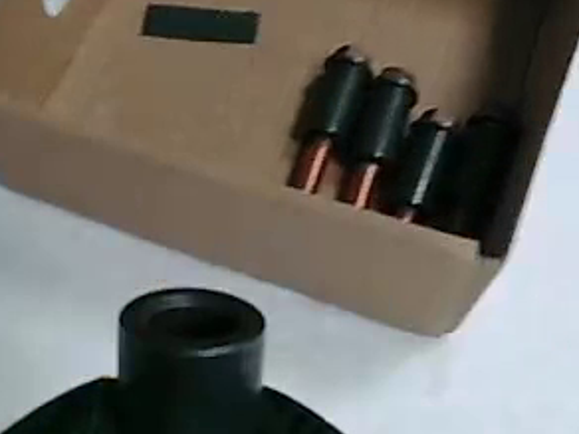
Of the surface at x=361, y=133 and the black sleeve @ x=189, y=379, the one with the larger depth is the surface at x=361, y=133.
Between the surface at x=528, y=337 and the black sleeve @ x=189, y=379, the distance is 22.1 centimeters.
The distance separating the surface at x=40, y=94 and the surface at x=171, y=36 is roughly 6.2 centimeters.
The surface at x=361, y=133 lies at a distance from the surface at x=270, y=322 of about 8.1 centimeters.
